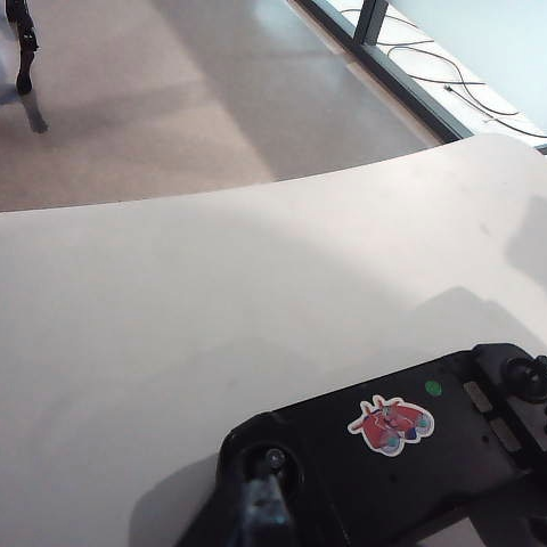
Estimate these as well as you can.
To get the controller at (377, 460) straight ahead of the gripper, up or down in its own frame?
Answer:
Down.
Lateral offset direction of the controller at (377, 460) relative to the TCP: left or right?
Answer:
Right.
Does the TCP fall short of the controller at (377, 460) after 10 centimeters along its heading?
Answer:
Yep.
